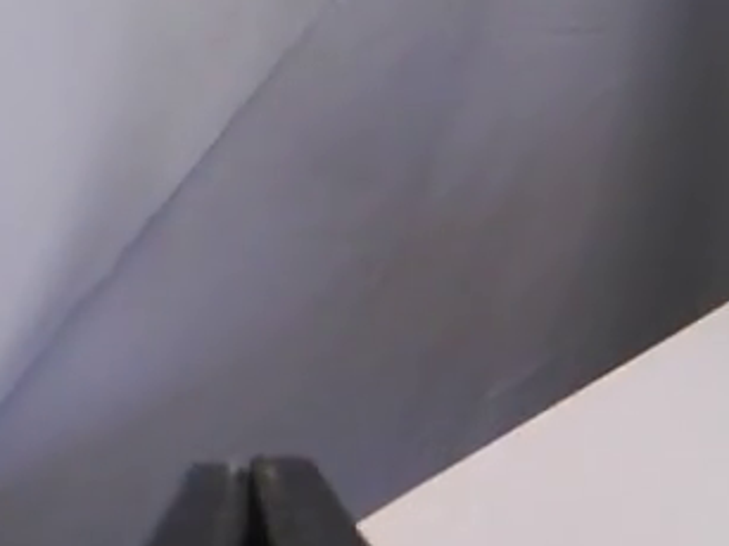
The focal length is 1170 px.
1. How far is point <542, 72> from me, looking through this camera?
Point <542, 72> sits about 118.8 cm away.
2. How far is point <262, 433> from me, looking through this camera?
Point <262, 433> sits about 119.2 cm away.
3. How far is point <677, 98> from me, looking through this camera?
Point <677, 98> sits about 127.2 cm away.
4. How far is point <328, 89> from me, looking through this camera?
Point <328, 89> sits about 109.6 cm away.
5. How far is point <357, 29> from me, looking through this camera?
Point <357, 29> sits about 108.5 cm away.
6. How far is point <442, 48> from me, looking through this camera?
Point <442, 48> sits about 113.0 cm away.
